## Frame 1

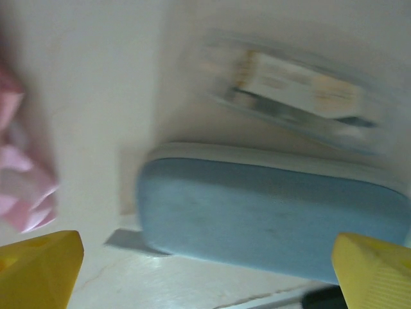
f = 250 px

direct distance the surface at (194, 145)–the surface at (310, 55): 0.090 metres
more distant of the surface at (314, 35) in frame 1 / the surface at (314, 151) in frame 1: the surface at (314, 151) in frame 1
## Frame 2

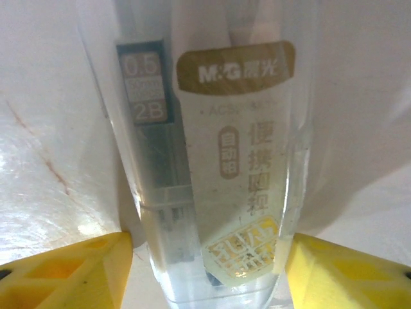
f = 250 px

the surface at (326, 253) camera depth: 0.073 metres
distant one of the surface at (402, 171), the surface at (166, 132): the surface at (402, 171)
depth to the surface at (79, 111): 0.065 metres
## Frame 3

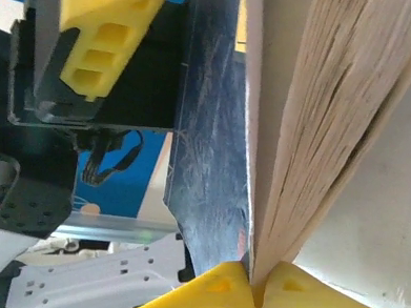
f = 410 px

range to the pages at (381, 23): 0.074 metres
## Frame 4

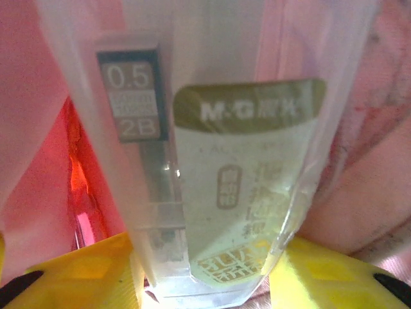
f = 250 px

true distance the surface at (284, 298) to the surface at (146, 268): 0.044 metres
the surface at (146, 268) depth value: 0.082 metres
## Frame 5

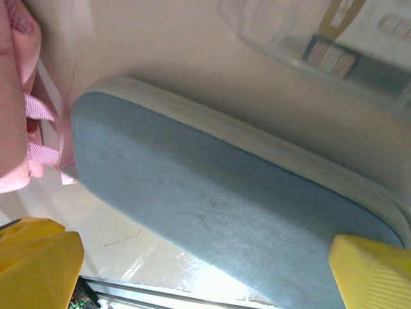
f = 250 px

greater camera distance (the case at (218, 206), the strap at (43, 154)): the strap
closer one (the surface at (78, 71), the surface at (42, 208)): the surface at (78, 71)
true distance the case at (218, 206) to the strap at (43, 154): 0.181 metres
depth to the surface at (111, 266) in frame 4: 0.067 metres
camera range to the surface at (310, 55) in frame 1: 0.151 metres
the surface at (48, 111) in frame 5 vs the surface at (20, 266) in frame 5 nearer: the surface at (20, 266) in frame 5
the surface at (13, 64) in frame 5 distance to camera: 0.149 metres
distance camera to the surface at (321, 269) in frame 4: 0.068 metres
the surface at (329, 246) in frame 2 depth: 0.078 metres
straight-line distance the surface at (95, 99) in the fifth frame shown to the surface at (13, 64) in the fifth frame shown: 0.070 metres
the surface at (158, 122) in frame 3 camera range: 0.195 metres
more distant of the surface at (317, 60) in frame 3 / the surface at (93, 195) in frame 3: the surface at (93, 195) in frame 3
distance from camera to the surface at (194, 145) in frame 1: 0.167 metres
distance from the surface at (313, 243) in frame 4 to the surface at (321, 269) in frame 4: 0.015 metres
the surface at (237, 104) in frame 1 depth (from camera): 0.167 metres
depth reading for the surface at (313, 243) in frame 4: 0.081 metres
